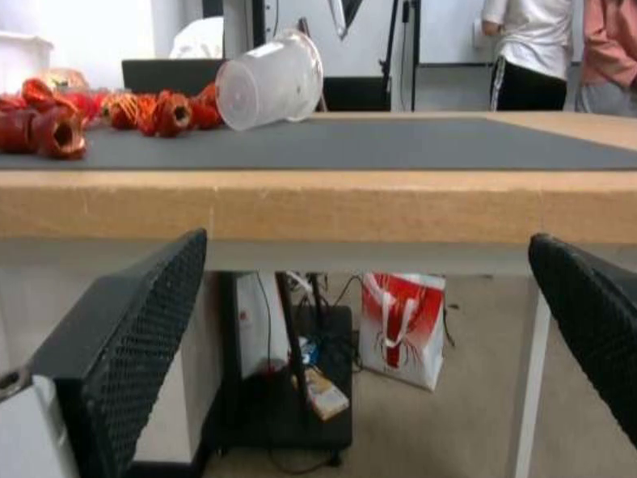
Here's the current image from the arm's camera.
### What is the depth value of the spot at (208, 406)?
1.15 m.

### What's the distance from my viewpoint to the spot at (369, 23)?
About 2.59 m.

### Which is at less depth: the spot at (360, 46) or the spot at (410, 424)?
Closer: the spot at (410, 424)

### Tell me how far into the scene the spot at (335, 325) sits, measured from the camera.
Its depth is about 1.54 m.

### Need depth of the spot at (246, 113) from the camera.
I'd say 0.41 m.

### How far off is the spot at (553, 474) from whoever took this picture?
1.03 m or so.

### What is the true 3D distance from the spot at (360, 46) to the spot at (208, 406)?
About 2.09 m, straight-line.

